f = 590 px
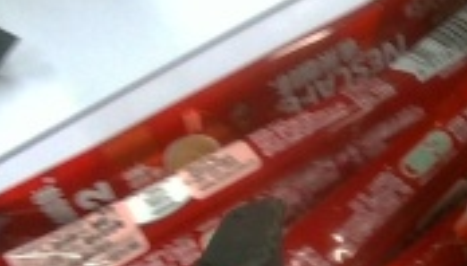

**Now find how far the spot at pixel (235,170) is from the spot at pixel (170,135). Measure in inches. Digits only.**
0.6

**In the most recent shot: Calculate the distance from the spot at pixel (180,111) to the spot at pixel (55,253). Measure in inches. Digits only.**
1.6

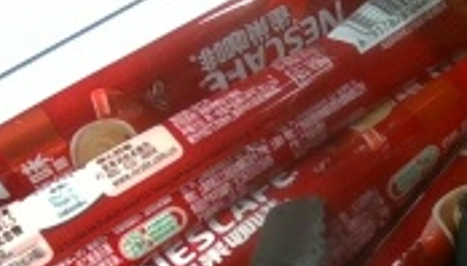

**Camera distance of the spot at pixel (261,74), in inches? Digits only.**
5.0

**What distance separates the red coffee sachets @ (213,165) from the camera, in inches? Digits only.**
4.6

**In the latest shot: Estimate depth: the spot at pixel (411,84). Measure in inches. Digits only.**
4.9

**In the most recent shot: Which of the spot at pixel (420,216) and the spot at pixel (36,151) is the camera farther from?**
spot at pixel (36,151)

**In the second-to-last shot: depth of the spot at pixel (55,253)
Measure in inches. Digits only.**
4.9

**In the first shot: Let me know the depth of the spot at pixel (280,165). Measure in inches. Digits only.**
5.2

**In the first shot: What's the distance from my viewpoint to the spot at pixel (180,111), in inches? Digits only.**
5.3

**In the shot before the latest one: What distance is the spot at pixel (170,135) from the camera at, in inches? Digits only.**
5.3

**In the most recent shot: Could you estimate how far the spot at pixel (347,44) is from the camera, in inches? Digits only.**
5.0

